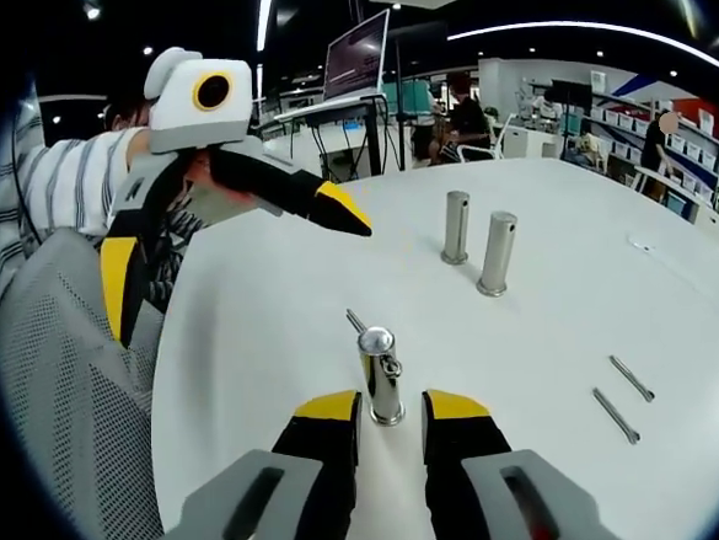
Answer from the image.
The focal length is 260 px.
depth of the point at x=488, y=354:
14.5 cm
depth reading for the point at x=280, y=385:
14.7 cm
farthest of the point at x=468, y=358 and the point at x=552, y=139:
the point at x=552, y=139
